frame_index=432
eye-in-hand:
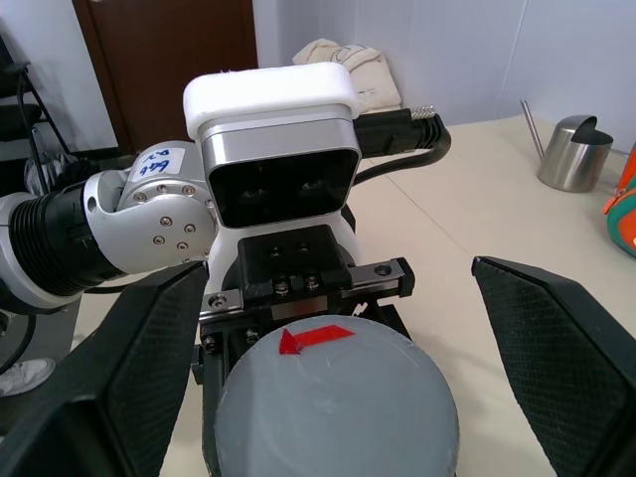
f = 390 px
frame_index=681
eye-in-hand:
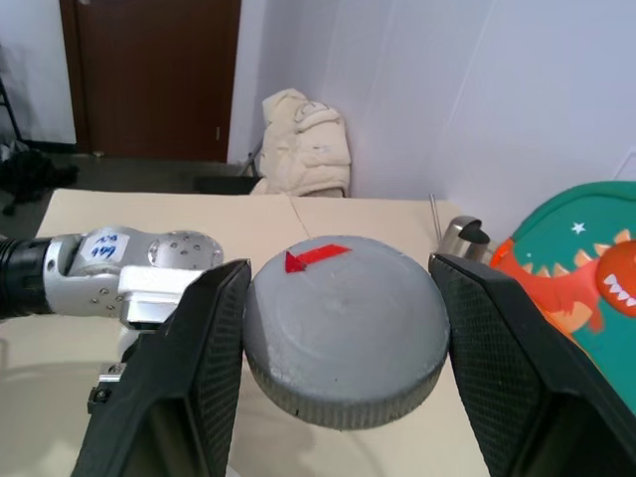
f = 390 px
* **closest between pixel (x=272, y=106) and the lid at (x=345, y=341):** the lid at (x=345, y=341)
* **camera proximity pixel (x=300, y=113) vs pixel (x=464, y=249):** pixel (x=464, y=249)
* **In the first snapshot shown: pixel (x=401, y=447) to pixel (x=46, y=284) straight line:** 21.5 centimetres
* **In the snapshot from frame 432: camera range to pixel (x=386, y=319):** 14.8 centimetres
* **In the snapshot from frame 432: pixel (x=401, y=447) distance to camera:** 7.2 centimetres
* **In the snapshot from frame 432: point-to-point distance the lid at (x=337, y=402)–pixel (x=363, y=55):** 128.2 centimetres
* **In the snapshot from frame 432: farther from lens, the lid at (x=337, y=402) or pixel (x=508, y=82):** pixel (x=508, y=82)
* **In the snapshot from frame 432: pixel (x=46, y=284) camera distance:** 21.3 centimetres
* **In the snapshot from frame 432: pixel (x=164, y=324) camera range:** 7.4 centimetres
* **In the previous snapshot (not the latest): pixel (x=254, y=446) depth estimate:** 7.4 centimetres
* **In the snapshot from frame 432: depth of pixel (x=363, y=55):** 120.0 centimetres
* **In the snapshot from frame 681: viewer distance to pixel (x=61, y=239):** 27.5 centimetres
